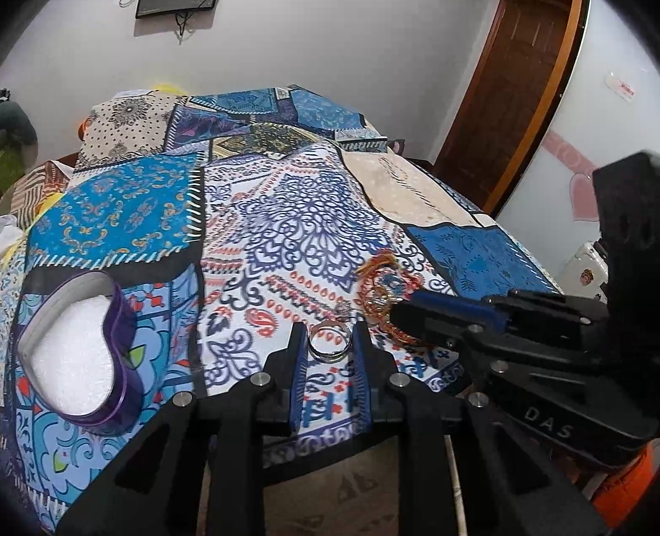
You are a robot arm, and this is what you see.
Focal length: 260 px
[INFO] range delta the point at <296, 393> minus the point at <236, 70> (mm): -920
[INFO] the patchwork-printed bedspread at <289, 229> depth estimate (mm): 169
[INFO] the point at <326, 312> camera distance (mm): 142
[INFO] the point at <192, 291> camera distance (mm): 156
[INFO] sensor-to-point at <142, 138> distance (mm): 369
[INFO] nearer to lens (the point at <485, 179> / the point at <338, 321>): point at <338, 321>
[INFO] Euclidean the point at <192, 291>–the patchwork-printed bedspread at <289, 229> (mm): 78
